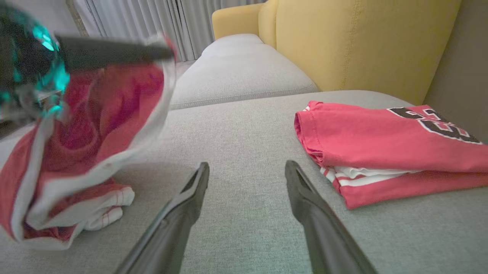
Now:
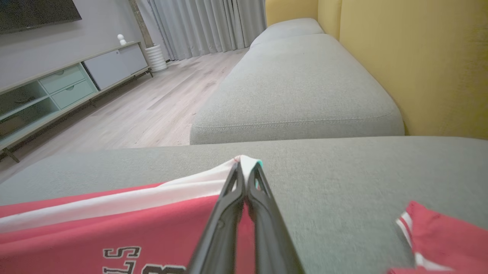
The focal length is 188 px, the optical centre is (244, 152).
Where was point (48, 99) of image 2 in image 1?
out of view
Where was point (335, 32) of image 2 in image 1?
[272, 43]
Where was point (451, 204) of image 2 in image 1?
hidden
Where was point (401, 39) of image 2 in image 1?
[313, 38]
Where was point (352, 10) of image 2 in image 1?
[283, 24]
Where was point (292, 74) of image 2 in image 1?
[241, 66]
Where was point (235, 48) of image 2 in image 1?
[186, 60]
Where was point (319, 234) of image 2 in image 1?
[264, 123]
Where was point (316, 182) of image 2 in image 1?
[261, 108]
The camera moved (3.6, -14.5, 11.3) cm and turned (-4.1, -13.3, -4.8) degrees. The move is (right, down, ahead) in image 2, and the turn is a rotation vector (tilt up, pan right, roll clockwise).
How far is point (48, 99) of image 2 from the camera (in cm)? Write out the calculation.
Match in image 1: out of view, so can't triangulate
Estimated depth ≈ 159.8 cm
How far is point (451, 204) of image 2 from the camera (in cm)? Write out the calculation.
Match in image 1: hidden, so can't triangulate
Estimated depth ≈ 18.3 cm
